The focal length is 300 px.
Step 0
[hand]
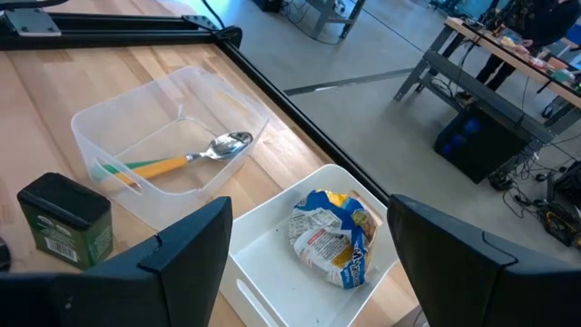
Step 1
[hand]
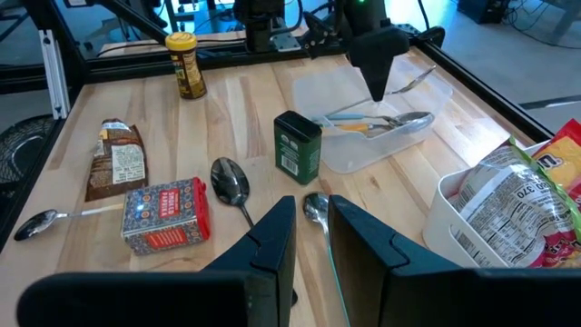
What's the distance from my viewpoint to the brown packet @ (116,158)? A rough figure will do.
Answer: 41 centimetres
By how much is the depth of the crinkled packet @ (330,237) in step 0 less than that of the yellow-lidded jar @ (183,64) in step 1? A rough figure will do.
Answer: 18 centimetres
